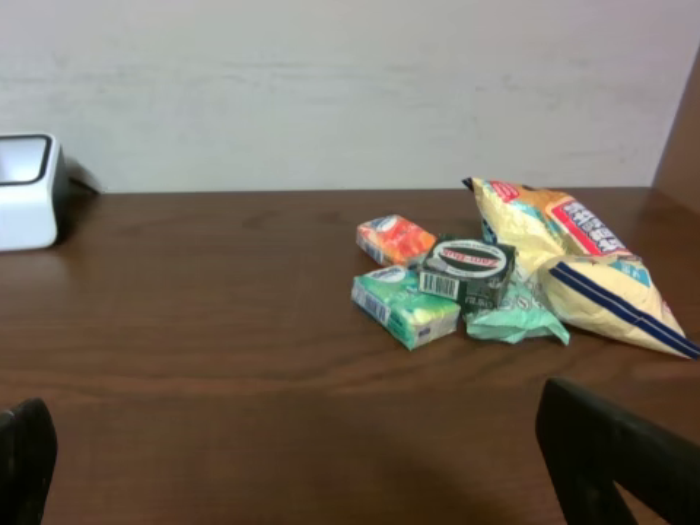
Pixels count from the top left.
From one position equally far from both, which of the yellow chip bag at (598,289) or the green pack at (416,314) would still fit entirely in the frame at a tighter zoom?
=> the green pack
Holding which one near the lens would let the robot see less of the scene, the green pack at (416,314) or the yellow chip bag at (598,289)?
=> the yellow chip bag
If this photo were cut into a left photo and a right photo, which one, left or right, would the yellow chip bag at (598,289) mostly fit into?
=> right
